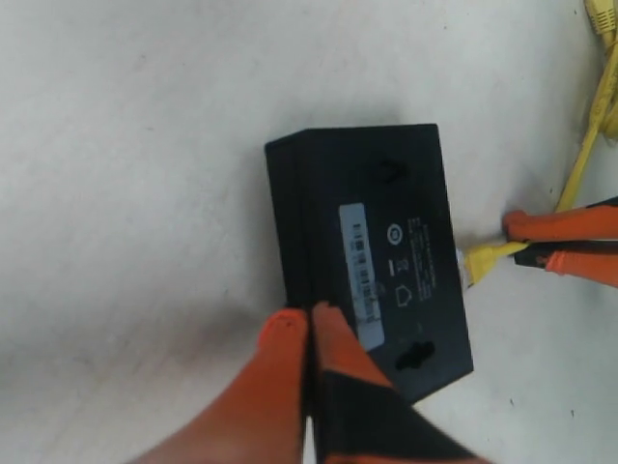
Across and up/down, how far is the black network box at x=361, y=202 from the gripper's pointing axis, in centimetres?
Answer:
Right 1.2 cm, up 3.0 cm.
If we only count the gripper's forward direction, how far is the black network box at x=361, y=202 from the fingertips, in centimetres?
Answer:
1.6 cm.
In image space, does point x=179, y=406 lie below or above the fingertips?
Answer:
Below.
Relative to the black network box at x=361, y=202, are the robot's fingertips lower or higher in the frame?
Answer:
Lower.
